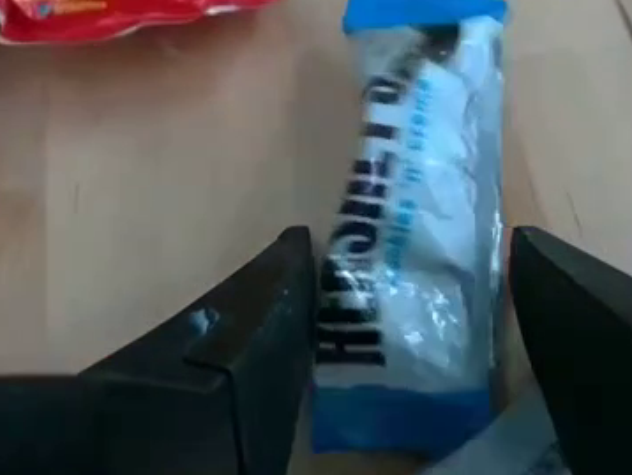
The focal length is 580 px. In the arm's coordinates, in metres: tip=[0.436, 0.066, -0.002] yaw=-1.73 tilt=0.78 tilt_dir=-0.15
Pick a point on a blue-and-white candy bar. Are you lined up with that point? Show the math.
Blue-and-white candy bar: at (412, 182)
Going straight down, the gripper lands at: (429, 261)
Gap right in the image ≈ -0.005 m
Gap up in the image ≈ 0.009 m
Image right, in the arm's axes = (cos(yaw), sin(yaw)) = (cos(-1.73), sin(-1.73)) = (-0.159, -0.987)
Image up, in the arm's axes = (-sin(yaw), cos(yaw)) = (0.987, -0.159)
Move = gap right * image right + gap up * image up = -0.005 * (-0.159, -0.987) + 0.009 * (0.987, -0.159) = (0.010, 0.004) m
New position = tip + move = (0.436, 0.066) + (0.010, 0.004) = (0.446, 0.070) m
Length of the move = sqrt(0.010^2 + 0.004^2) = 0.011 m
Lined up (within 0.02 m)? 0.011 < 0.02, so yes
